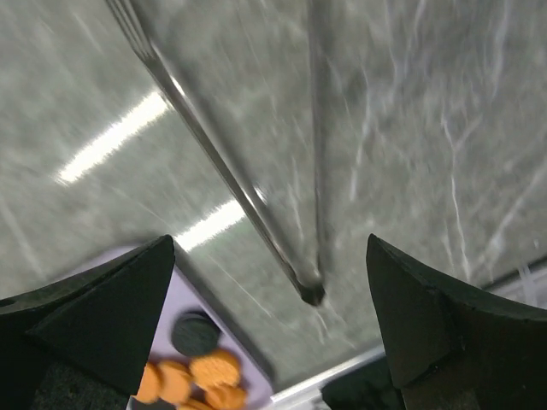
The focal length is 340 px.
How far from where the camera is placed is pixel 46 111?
236 mm

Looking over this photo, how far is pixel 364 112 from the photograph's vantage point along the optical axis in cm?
23.7

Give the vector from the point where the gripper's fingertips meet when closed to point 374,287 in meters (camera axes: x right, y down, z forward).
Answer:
(0.044, 0.016, -0.013)

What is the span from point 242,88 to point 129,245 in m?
0.158

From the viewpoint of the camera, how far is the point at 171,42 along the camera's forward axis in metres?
0.219

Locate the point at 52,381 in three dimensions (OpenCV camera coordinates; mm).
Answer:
(-50, 39, 73)

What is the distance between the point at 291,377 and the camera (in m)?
0.340

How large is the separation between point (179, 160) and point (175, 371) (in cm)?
20.0

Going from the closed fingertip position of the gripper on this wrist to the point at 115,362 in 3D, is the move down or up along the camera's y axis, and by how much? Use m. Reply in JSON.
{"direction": "down", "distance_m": 0.029}

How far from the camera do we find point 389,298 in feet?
0.383

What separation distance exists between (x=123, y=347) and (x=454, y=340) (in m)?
0.093

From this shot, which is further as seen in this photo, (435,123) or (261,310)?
(261,310)

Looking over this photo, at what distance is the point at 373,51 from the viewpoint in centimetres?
22.1

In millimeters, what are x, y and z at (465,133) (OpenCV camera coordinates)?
(135, -50, 243)

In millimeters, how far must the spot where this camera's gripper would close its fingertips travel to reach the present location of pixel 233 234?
129

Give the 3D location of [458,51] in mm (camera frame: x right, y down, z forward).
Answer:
(119, -101, 221)

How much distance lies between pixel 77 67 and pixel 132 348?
7.93 inches

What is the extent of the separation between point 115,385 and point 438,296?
0.095 meters

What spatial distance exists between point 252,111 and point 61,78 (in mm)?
132

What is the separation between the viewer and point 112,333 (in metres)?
0.097

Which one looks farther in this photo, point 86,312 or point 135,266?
point 135,266

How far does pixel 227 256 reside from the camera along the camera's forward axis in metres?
0.283

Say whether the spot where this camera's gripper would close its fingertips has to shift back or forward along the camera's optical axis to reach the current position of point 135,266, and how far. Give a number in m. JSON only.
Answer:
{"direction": "back", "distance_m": 0.038}

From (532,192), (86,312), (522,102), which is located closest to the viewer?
(86,312)

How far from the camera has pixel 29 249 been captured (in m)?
0.281

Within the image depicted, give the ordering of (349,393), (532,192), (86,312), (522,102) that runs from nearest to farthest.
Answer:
(86,312)
(522,102)
(532,192)
(349,393)
